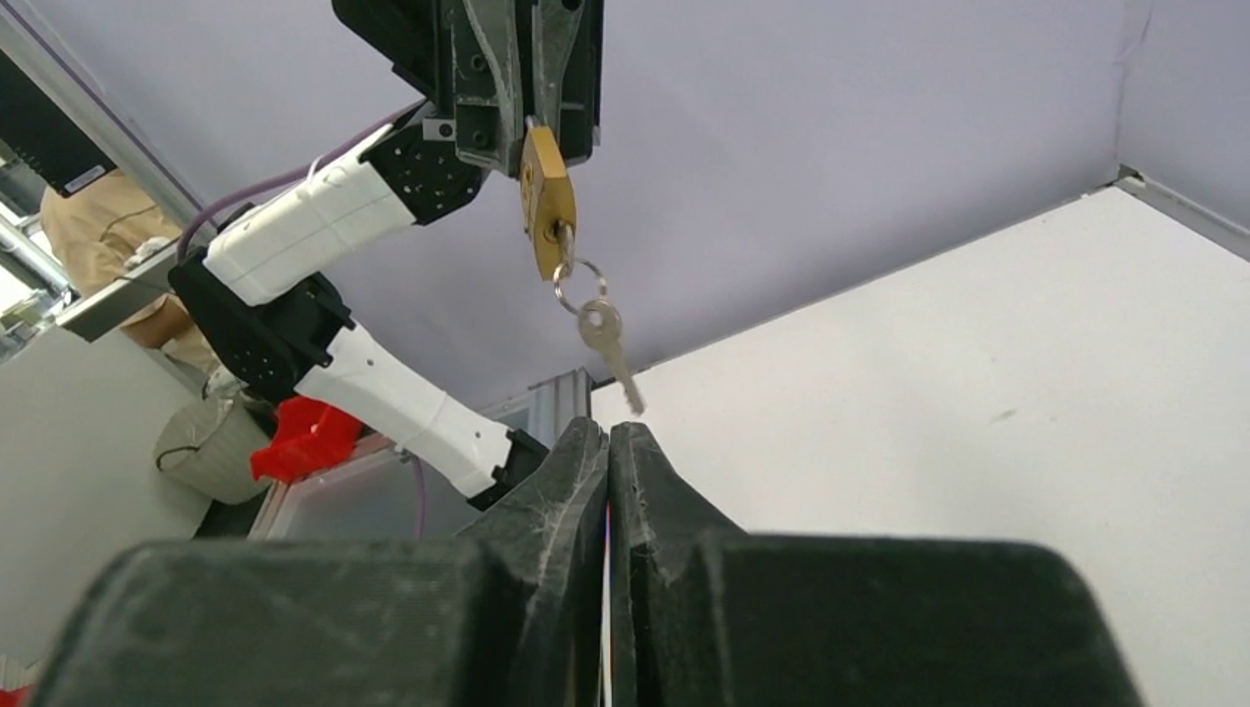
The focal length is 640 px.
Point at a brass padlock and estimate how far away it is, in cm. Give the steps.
Pixel: (549, 205)
Edges: (538, 128), (557, 265)
Size in the image = √((557 - 538)² + (265 - 128)²) = 138 px
Real size ≈ 4.2 cm
Distance from the camera = focal length · real size / size in the image = 640 · 4.2 / 138 = 19.5 cm
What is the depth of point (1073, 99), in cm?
74.9
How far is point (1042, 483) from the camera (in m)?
0.534
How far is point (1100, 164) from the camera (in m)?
0.800
